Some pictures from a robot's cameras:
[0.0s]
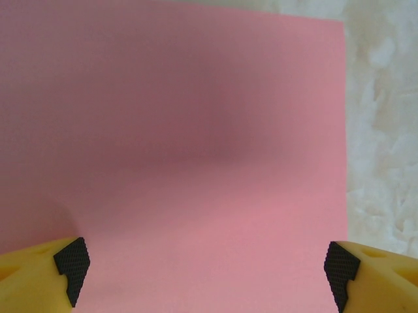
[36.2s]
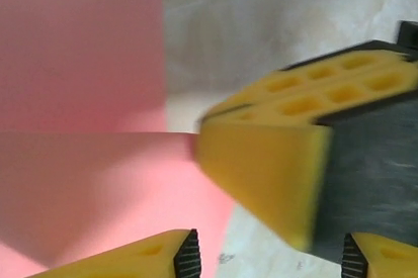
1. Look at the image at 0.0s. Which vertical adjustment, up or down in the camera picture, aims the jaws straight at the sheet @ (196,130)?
up
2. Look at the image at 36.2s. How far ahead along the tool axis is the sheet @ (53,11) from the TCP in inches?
1.4
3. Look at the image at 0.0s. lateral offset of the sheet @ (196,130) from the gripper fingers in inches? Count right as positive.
-0.2
